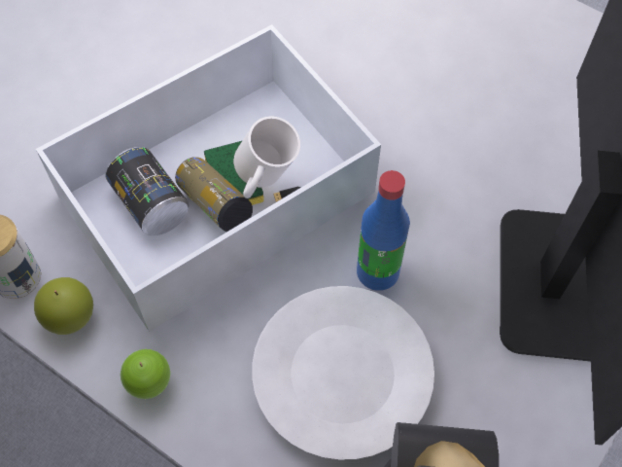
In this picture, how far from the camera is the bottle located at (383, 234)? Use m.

1.060 m

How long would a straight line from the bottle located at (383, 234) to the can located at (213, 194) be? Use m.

0.246 m

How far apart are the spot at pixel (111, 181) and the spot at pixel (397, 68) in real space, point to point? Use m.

0.488 m

